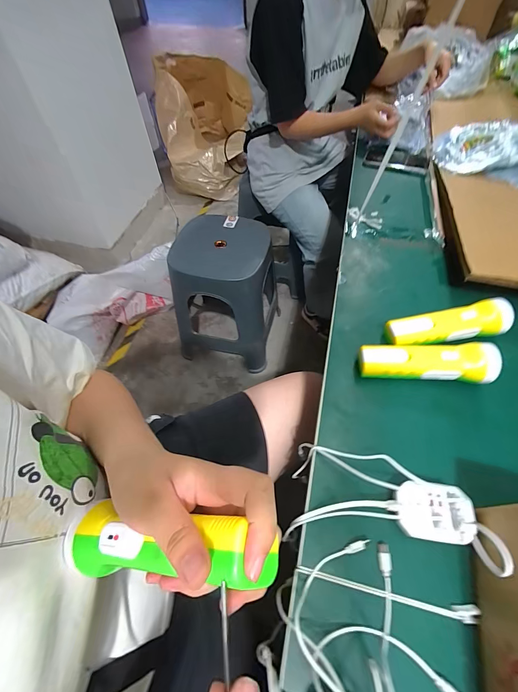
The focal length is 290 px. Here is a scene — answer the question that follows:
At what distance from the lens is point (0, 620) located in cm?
17.7

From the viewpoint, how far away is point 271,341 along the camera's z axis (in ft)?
4.65

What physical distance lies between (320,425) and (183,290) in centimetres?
72.9

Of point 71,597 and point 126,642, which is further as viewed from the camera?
point 126,642

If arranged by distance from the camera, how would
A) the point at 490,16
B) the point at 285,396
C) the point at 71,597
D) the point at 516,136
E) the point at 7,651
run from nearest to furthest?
the point at 7,651 → the point at 71,597 → the point at 285,396 → the point at 516,136 → the point at 490,16

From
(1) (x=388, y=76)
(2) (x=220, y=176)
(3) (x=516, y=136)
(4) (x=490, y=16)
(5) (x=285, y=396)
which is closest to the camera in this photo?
(5) (x=285, y=396)

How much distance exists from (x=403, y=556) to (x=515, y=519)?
109 millimetres

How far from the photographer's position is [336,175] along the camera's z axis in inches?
43.86

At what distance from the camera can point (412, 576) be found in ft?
0.96

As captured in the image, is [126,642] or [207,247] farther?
[207,247]

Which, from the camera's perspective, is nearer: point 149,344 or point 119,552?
point 119,552

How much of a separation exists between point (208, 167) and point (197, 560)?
7.376ft

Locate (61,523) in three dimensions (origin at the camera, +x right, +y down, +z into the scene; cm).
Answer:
(-15.0, 13.4, 22.1)

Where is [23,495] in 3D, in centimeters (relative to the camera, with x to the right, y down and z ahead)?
(-16.7, 10.6, 20.8)

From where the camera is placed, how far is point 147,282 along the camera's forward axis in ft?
4.00

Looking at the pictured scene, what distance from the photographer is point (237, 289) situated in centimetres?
93.3

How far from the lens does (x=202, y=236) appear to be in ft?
3.33

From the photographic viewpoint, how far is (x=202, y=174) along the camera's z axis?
1968mm

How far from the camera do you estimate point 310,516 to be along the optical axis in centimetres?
32.2

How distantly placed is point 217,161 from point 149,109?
647 millimetres

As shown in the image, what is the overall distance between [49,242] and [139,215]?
1.804ft

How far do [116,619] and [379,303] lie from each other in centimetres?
52.6

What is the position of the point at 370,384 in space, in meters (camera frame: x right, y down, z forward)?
(0.158, 0.054, 0.411)
